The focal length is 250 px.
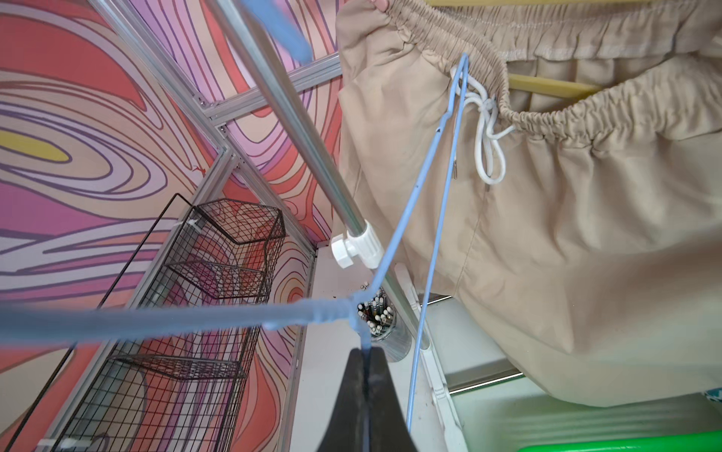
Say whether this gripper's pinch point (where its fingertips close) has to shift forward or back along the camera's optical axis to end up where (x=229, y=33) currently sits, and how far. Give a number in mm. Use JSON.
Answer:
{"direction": "forward", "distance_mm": 32}

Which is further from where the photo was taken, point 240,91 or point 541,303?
point 240,91

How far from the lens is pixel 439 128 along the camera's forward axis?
234mm

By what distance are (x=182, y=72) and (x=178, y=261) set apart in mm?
342

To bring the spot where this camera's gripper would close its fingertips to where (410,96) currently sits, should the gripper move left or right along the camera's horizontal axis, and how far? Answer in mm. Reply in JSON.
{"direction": "right", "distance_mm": 45}

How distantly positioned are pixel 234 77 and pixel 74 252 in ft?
1.227

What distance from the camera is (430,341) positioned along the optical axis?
0.516 m

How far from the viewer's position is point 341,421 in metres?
0.062

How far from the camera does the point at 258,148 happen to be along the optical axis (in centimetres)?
61.3

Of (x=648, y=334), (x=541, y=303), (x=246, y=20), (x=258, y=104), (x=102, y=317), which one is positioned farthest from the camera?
(x=258, y=104)

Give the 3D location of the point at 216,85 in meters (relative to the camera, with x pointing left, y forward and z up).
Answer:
(0.298, 0.511, 0.261)

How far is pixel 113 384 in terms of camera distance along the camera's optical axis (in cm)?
30.6

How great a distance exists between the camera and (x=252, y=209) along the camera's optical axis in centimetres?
64.2

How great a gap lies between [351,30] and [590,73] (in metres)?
0.204

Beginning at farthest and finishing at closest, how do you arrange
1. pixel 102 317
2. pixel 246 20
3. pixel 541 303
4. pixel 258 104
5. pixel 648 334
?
1. pixel 258 104
2. pixel 541 303
3. pixel 648 334
4. pixel 246 20
5. pixel 102 317

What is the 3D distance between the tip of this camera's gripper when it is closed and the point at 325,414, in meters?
0.553

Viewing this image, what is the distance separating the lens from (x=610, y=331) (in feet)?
0.851

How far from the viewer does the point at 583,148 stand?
188mm

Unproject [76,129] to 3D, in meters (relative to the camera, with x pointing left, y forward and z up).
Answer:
(0.388, 0.340, 0.118)

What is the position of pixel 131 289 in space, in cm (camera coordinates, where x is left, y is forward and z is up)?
(32.9, 35.7, -8.9)

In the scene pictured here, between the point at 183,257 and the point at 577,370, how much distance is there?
1.989 feet

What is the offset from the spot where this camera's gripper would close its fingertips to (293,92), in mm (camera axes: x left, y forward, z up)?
(42, 58, 125)

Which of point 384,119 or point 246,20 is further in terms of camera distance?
point 384,119

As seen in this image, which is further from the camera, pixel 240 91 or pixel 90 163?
pixel 240 91

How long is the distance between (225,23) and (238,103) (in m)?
0.453

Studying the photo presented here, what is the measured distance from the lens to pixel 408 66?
0.768 feet

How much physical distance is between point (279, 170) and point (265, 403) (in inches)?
20.31
